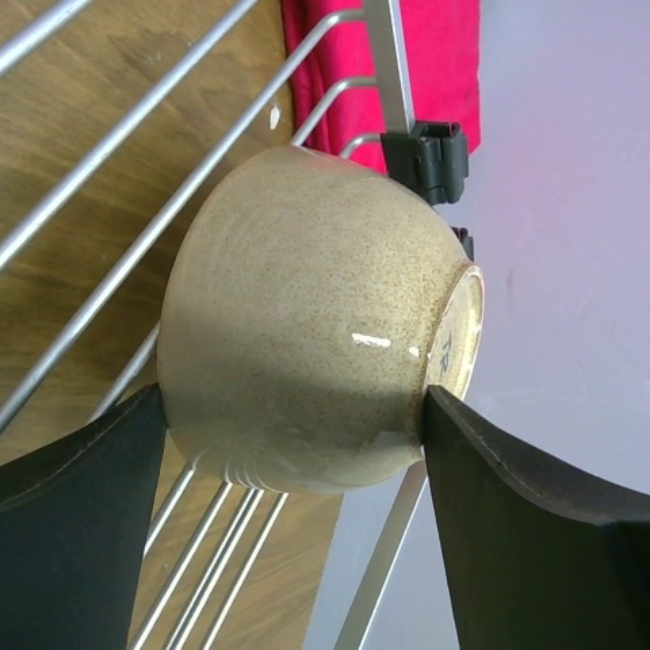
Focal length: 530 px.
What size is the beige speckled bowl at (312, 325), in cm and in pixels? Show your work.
True span ≈ 9.4 cm
Edge pixels: (276, 492), (362, 167)
Span in the image = √((362 − 276)² + (492 − 167)²) = 336 px
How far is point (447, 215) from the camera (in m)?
0.472
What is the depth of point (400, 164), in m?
0.205
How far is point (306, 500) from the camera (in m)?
0.366
